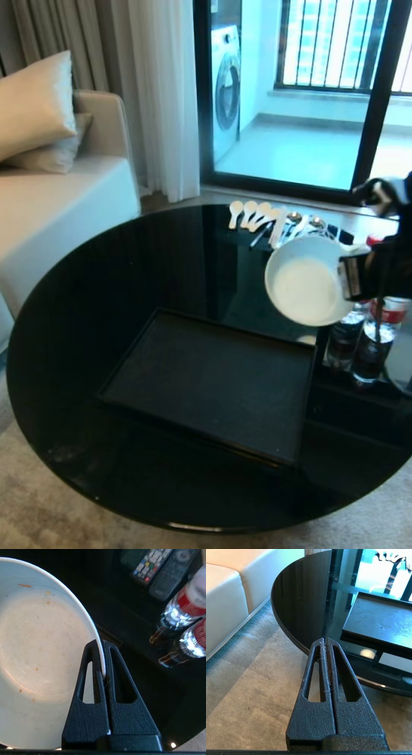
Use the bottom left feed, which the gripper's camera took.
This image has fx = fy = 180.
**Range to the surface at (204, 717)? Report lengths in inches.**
15.4 in.

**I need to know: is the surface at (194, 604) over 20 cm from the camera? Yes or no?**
Yes.

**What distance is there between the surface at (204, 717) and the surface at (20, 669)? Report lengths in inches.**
14.4 in.

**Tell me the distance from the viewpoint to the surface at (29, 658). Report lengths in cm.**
24.8 cm.

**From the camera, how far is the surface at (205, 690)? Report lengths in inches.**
16.0 in.

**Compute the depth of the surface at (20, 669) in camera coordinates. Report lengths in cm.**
25.9 cm.

